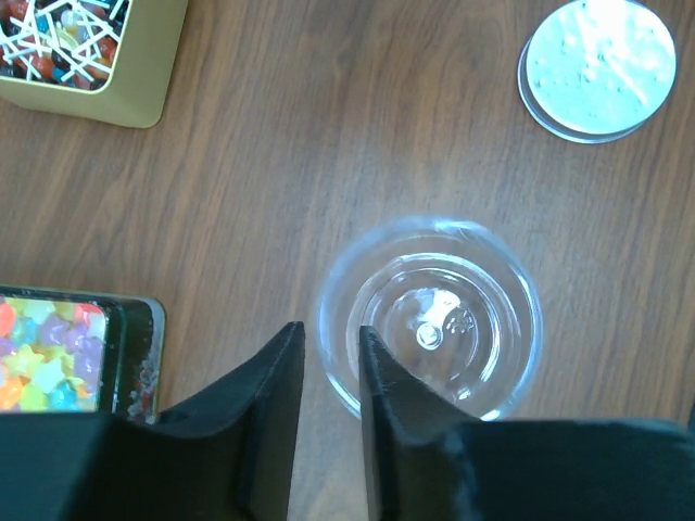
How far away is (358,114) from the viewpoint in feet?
0.891

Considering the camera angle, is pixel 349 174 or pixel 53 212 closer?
pixel 349 174

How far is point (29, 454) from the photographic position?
0.102 ft

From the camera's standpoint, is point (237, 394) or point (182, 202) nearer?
point (237, 394)

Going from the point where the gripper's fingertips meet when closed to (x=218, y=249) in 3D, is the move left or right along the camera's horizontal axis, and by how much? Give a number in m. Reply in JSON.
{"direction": "left", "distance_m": 0.080}

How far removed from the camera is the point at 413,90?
0.269m

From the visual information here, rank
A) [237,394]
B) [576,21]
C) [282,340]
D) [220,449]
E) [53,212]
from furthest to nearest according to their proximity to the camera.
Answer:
[53,212]
[576,21]
[282,340]
[237,394]
[220,449]

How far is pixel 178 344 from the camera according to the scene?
27.3 centimetres

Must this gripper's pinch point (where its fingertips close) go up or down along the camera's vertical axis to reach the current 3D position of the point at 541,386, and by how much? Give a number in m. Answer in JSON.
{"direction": "down", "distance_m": 0.048}

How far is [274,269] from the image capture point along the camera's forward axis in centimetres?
27.0

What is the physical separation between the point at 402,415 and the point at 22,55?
35.0 cm

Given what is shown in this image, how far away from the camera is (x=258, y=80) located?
0.921 feet

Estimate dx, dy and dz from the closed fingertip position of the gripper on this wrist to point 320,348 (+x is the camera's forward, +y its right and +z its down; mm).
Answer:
(115, -13, 28)

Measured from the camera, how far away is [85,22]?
0.278 m

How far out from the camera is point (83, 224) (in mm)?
287

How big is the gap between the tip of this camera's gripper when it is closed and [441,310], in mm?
127

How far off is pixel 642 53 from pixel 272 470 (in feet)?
0.968

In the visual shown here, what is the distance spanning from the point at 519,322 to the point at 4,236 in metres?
0.350

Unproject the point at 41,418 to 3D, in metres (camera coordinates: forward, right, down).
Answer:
(0.033, -0.025, 0.012)

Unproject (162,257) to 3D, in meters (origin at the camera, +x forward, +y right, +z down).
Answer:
(0.279, -0.127, -0.004)

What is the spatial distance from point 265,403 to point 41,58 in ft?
1.045

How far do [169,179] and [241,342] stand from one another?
0.119 meters

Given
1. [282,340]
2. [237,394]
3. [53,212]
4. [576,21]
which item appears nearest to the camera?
[237,394]

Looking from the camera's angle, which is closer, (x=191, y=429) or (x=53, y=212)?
(x=191, y=429)

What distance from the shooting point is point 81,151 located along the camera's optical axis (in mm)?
291

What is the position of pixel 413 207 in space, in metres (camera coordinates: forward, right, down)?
(0.263, 0.036, -0.035)

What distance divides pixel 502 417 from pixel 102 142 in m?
0.318
